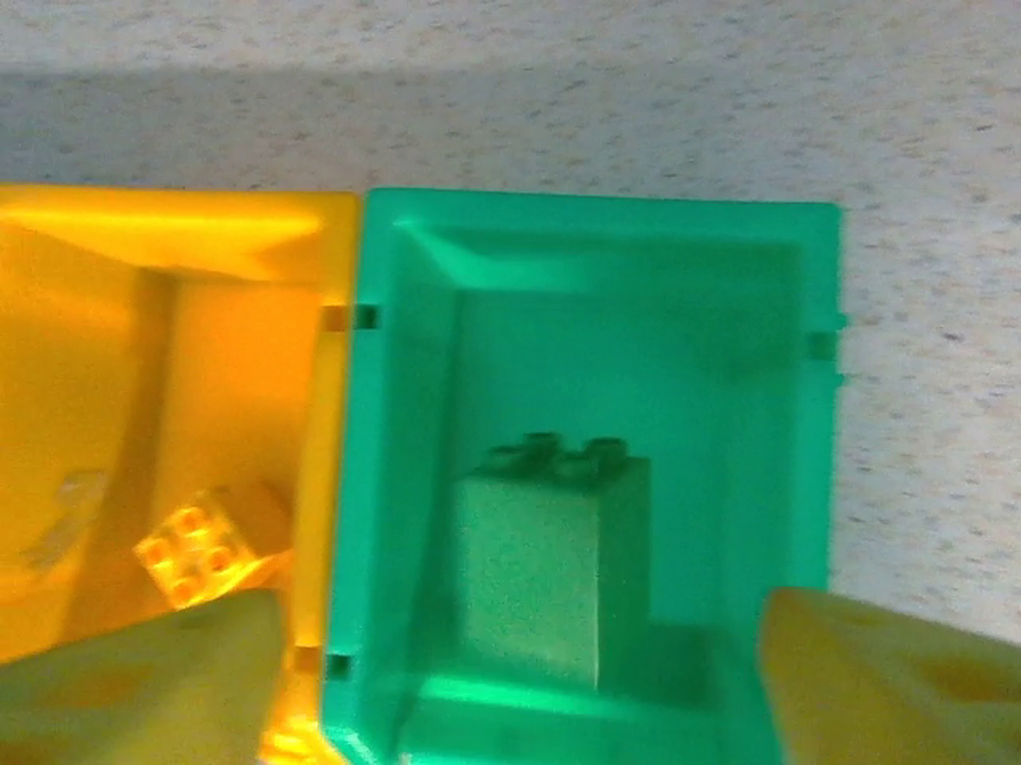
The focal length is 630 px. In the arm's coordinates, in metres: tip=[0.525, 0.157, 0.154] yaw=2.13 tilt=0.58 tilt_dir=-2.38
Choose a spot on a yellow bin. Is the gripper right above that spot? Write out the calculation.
Yellow bin: at (176, 319)
Going straight down, the gripper lands at: (569, 522)
Offset right in the picture ~ -0.157 m
Offset up in the picture ~ 0.081 m
Picture right, in the arm's axes = (cos(yaw), sin(yaw)) = (cos(2.13), sin(2.13)) = (-0.531, 0.848)
Picture up, in the arm's axes = (-sin(yaw), cos(yaw)) = (-0.848, -0.531)
Move = offset right * picture right + offset up * picture up = -0.157 * (-0.531, 0.848) + 0.081 * (-0.848, -0.531) = (0.015, -0.176) m
Target = tip + move = (0.525, 0.157) + (0.015, -0.176) = (0.540, -0.019) m
Distance to move = sqrt(0.015**2 + (-0.176)**2) = 0.177 m
Lined up (within 0.02 m)? 0.177 >= 0.02, so no
